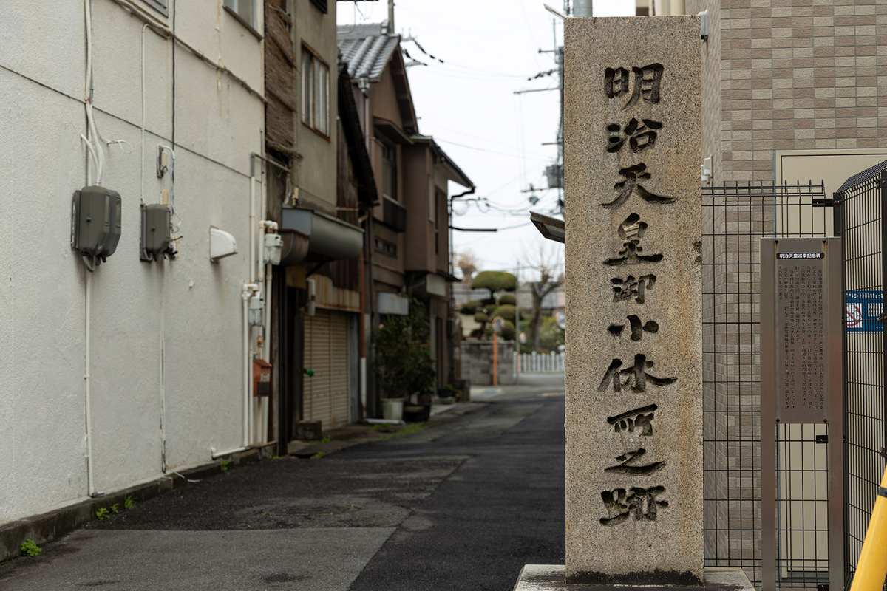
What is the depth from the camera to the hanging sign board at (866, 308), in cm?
590.2
